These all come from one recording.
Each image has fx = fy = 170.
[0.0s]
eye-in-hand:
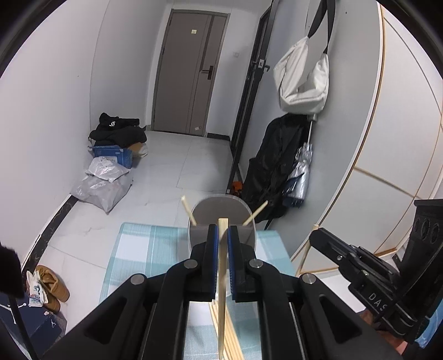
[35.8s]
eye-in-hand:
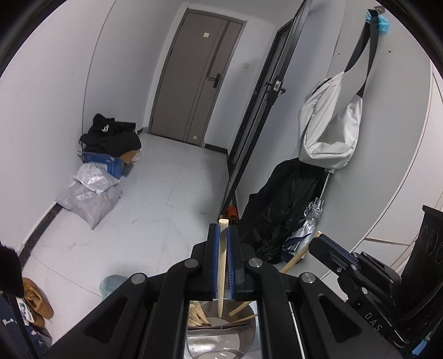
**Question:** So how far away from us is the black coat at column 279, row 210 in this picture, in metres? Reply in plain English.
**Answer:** Measured from the camera, the black coat at column 279, row 210 is 0.485 m away.

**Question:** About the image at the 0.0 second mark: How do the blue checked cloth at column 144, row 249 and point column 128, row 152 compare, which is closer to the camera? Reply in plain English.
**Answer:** Between the blue checked cloth at column 144, row 249 and point column 128, row 152, the lens is nearest to the blue checked cloth at column 144, row 249.

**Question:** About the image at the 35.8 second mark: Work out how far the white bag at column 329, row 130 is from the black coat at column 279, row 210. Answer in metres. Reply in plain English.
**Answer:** Taking depth into account, the white bag at column 329, row 130 and the black coat at column 279, row 210 are 0.291 m apart.

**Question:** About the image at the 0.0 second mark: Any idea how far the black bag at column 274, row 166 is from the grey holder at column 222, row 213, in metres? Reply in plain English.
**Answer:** Straight-line distance, the black bag at column 274, row 166 to the grey holder at column 222, row 213: 0.346 m.

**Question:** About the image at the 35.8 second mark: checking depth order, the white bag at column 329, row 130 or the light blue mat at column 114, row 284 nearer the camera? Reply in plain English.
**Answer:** Looking at the white bag at column 329, row 130 and the light blue mat at column 114, row 284, what sits nearer the lens is the light blue mat.

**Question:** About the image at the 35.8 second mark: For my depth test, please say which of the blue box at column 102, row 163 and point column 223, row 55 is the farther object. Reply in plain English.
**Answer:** Comparing point column 223, row 55 and the blue box at column 102, row 163, the more distant object is point column 223, row 55.

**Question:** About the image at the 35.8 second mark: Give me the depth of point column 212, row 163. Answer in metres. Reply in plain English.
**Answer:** The camera sees point column 212, row 163 at a depth of 2.120 m.

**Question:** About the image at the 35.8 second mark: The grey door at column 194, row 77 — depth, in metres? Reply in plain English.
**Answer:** Looking through the camera, the grey door at column 194, row 77 is about 1.931 m away.

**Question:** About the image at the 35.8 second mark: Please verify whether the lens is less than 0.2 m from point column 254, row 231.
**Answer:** no

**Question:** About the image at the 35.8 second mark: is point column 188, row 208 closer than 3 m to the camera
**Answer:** yes

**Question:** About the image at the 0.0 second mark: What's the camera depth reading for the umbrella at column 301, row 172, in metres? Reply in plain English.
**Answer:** The camera is separated from the umbrella at column 301, row 172 by 0.519 m.

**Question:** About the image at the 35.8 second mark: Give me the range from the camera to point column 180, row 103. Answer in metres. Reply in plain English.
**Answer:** From the lens, point column 180, row 103 is about 2.129 m away.

